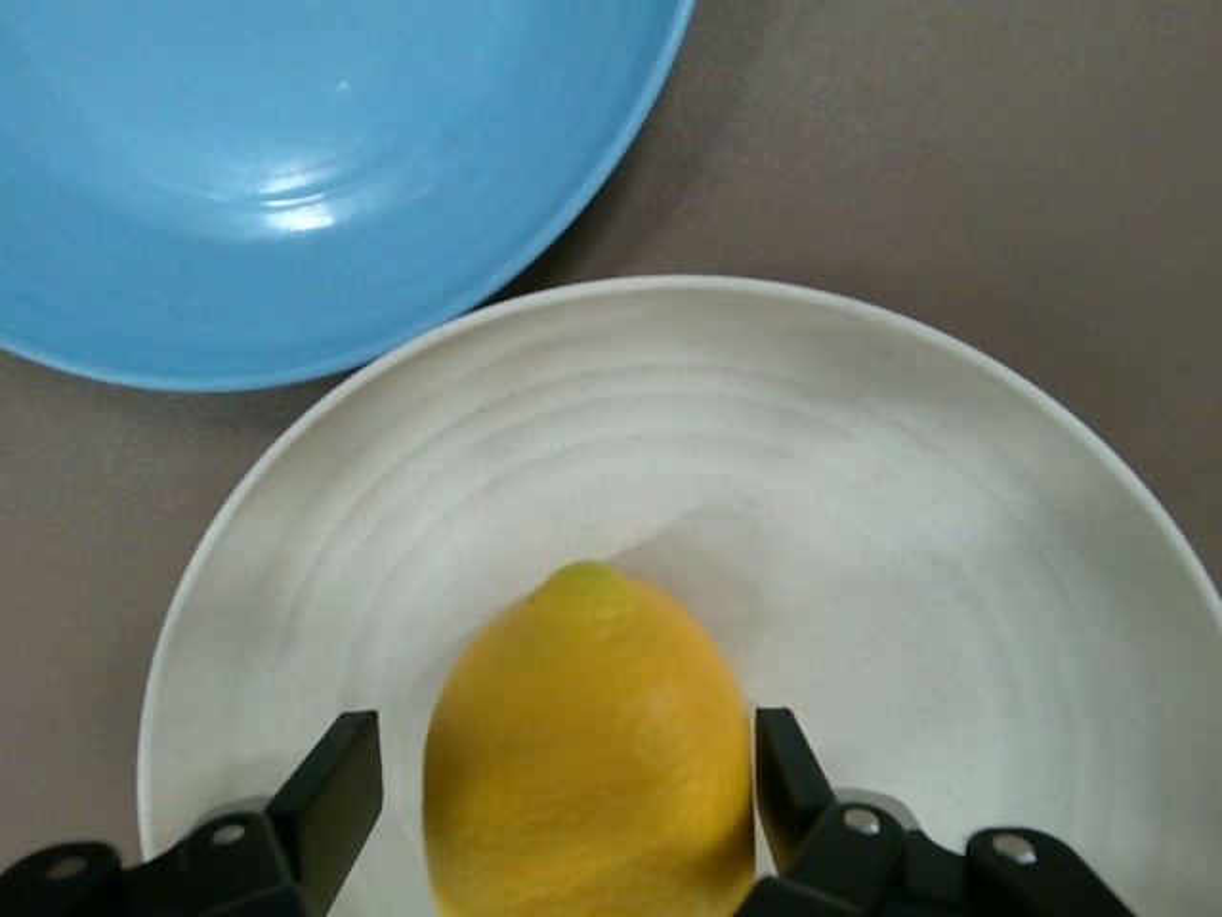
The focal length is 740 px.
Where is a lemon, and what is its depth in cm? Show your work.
Position in the image: (587, 755)
Opposite edges: (428, 739), (749, 739)
Span in the image = 749 − 428 = 321 px
Physical span ≈ 5.8 cm
Depth = focal length × physical span ÷ span in the image = 740 × 5.8 ÷ 321 = 13.4 cm
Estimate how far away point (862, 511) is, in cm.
15.7
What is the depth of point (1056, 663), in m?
0.152
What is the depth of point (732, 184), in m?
0.157
